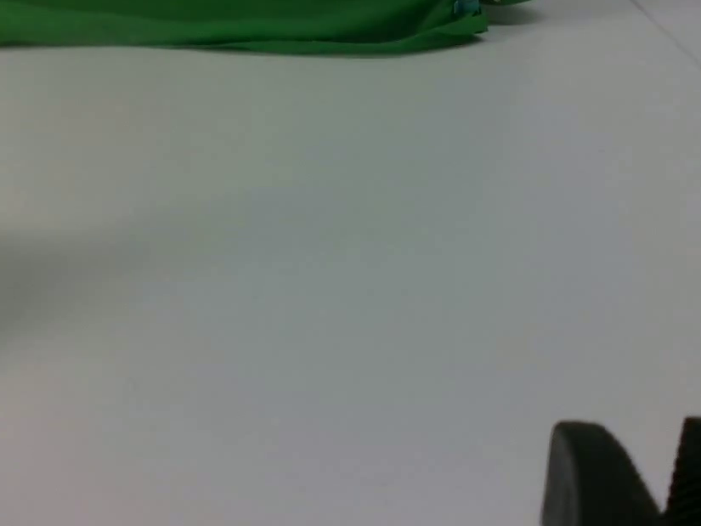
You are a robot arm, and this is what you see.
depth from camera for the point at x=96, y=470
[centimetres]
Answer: ~28.5 cm
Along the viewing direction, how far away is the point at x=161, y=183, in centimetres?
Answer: ~45.4 cm
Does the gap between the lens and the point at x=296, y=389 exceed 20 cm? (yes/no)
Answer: yes
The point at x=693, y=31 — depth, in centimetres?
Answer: ~66.9 cm
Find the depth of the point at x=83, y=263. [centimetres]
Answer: ~38.9 cm
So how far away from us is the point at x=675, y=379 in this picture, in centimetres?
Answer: ~32.3 cm
